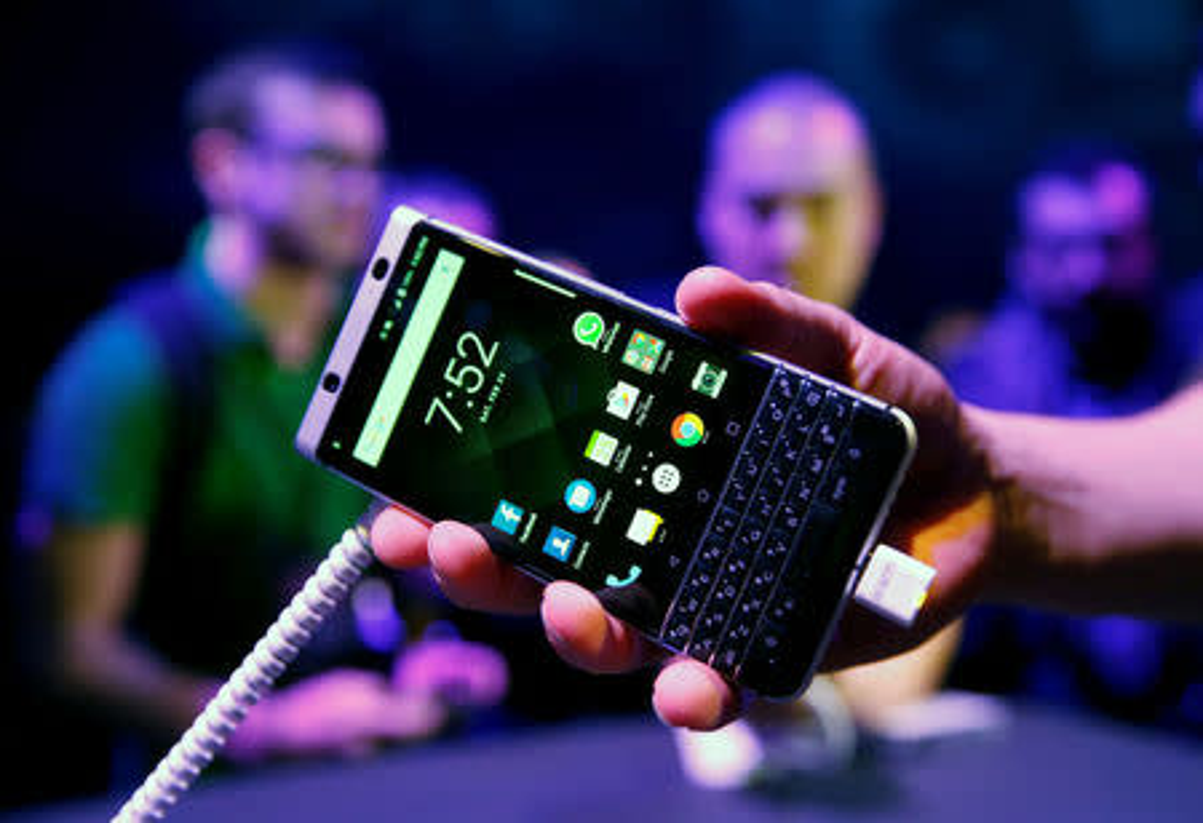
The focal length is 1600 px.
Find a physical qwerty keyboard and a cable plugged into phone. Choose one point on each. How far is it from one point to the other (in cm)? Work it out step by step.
Physical qwerty keyboard: pixel (779, 538), depth ≈ 38.6 cm
Cable plugged into phone: pixel (894, 586), depth ≈ 38.0 cm
Gap across the image ≈ 2.9 cm
Depth gap = 38.6 − 38.0 = 0.6 cm
Straight-line distance = √(gap across the image² + depth gap²) = √(2.9² + 0.6²) = 3.0 cm
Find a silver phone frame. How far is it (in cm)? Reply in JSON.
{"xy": [378, 292], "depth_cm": 41.3}
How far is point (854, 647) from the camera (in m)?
0.42
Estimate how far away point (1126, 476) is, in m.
0.48
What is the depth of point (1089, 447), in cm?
48.2
